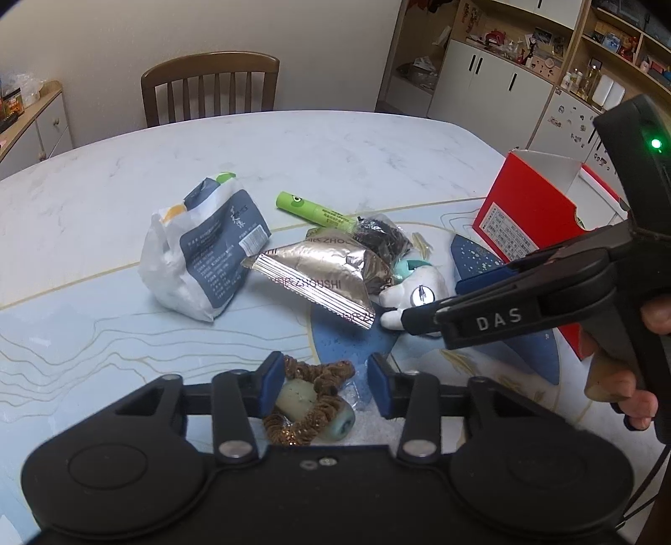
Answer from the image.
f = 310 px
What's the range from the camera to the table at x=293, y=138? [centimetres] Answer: 41.2 centimetres.
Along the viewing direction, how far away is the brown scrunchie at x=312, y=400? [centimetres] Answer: 15.1 centimetres.
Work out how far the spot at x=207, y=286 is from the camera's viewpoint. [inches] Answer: 7.8 inches.
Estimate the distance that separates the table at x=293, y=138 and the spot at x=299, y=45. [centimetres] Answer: 85.1 centimetres.
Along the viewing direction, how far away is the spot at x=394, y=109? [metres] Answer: 2.713 metres.
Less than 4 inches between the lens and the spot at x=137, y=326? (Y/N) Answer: N.
